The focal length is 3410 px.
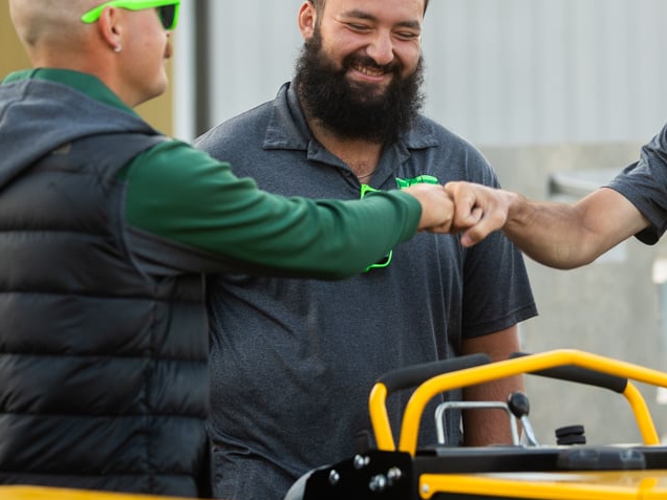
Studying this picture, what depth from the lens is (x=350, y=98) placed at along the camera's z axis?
6.89 m

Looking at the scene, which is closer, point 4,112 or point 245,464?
point 4,112

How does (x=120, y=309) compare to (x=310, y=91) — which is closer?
(x=120, y=309)

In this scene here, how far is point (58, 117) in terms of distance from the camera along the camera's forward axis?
5253 mm

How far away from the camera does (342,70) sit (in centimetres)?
692

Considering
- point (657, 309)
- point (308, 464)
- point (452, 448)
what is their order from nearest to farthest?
point (452, 448), point (308, 464), point (657, 309)

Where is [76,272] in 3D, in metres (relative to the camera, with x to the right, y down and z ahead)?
(-0.38, 0.03, 5.07)

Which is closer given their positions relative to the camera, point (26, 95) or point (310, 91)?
point (26, 95)

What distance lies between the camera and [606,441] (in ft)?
41.3

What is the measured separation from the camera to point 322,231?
17.7 feet

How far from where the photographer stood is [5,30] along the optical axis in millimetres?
28865

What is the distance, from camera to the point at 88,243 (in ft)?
16.7

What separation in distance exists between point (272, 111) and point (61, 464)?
2237 millimetres

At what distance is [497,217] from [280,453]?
0.62 metres

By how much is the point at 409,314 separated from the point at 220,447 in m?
0.46

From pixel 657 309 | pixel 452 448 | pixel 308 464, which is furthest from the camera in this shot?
pixel 657 309

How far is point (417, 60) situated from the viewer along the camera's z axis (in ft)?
23.4

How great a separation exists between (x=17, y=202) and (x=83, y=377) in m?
0.30

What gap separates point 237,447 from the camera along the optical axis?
6660mm

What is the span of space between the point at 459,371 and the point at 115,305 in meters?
0.56

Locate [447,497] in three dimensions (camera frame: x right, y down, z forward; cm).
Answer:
(16, 35, 482)

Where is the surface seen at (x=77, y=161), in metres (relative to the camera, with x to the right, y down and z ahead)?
(-0.39, -0.13, 5.14)

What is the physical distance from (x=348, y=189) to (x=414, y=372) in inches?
62.1
